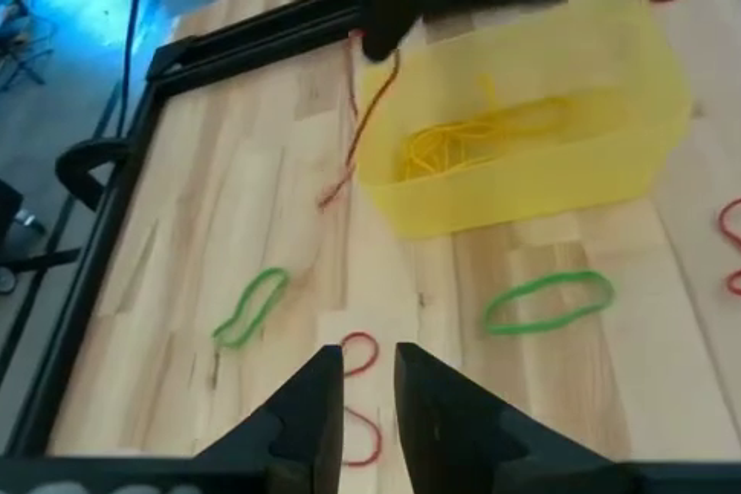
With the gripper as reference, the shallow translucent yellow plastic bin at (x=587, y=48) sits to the right.
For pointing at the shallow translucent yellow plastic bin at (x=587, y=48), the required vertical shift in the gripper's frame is up.
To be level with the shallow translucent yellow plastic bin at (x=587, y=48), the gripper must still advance 28 cm.
